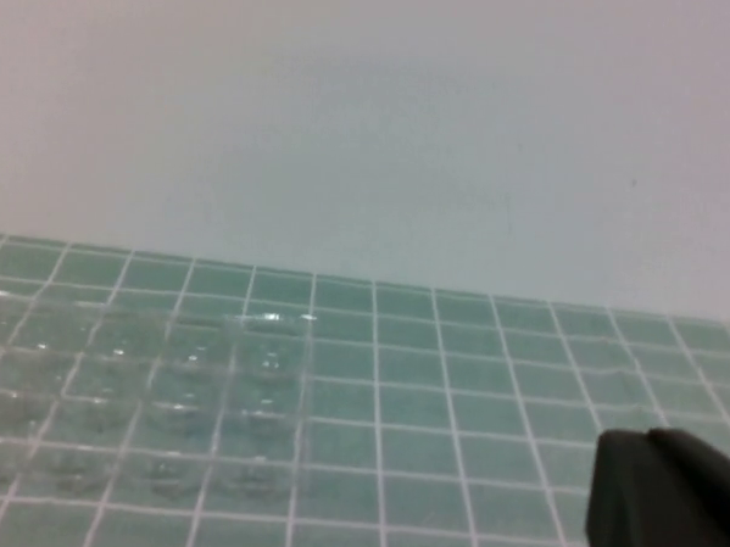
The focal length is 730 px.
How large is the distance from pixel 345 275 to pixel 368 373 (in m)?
0.110

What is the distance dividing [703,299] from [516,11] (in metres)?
0.269

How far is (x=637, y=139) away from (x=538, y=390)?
0.592 feet

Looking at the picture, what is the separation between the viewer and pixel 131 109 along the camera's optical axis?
489 millimetres

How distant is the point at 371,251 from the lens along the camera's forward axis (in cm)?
54.5

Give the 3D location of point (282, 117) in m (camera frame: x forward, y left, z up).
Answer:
(0.489, 0.055, 0.104)

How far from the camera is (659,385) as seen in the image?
1.635 ft

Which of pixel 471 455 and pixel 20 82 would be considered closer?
pixel 471 455

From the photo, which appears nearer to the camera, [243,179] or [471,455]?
[471,455]

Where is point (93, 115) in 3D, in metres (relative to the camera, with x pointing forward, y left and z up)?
(0.491, 0.182, 0.106)

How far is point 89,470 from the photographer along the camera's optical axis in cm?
37.3

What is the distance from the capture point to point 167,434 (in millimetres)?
400

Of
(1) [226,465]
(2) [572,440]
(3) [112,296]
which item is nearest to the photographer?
(1) [226,465]

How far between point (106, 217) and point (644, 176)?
0.381 metres

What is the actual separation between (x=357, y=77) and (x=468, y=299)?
0.185 m

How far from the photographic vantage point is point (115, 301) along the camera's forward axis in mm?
489

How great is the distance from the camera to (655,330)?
21.68 inches

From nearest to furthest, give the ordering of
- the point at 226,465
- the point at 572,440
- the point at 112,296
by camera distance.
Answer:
1. the point at 226,465
2. the point at 572,440
3. the point at 112,296

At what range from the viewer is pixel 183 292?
1.662 feet

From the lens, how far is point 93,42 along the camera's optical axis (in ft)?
1.527

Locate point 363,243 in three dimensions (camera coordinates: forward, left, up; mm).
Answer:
(541, 1, 23)

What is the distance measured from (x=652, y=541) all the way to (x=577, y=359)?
0.440 metres

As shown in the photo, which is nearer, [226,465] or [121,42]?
[226,465]
